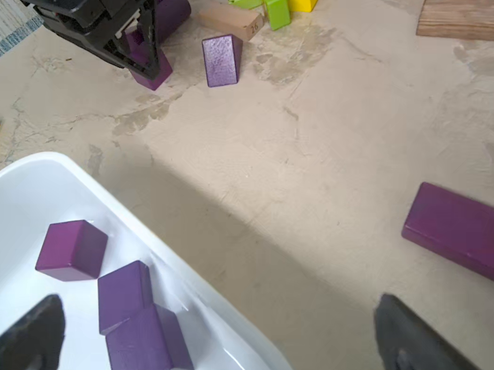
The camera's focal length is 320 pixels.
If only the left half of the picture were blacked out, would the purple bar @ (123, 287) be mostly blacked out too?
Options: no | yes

yes

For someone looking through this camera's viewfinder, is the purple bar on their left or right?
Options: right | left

left

